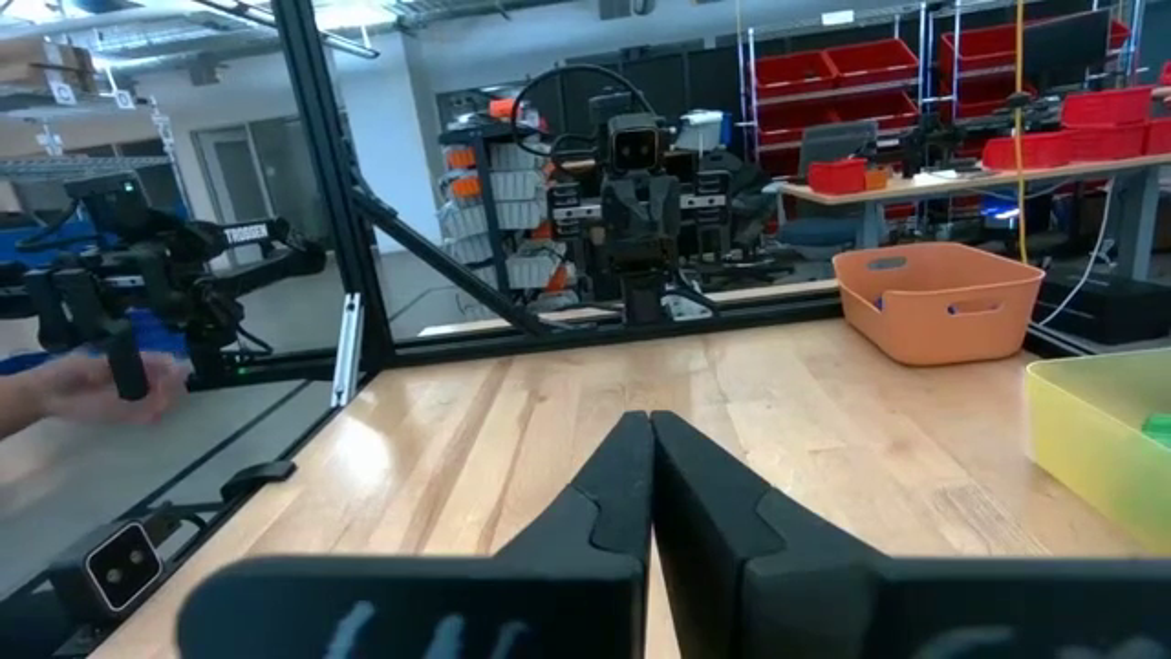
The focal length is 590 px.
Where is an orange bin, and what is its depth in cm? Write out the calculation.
Position in the image: (937, 302)
Endpoints: (842, 303), (1034, 303)
Span in pixels = 1034 − 842 = 192 px
True span ≈ 18.3 cm
Depth = focal length × true span / span in pixels = 590 × 18.3 / 192 = 56.2 cm
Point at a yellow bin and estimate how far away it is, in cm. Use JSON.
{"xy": [1098, 431], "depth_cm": 32.8}
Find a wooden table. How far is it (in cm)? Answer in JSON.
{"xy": [496, 440], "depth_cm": 54.3}
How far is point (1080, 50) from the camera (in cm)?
297.0
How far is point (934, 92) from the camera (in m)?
3.762
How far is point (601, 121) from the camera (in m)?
0.607
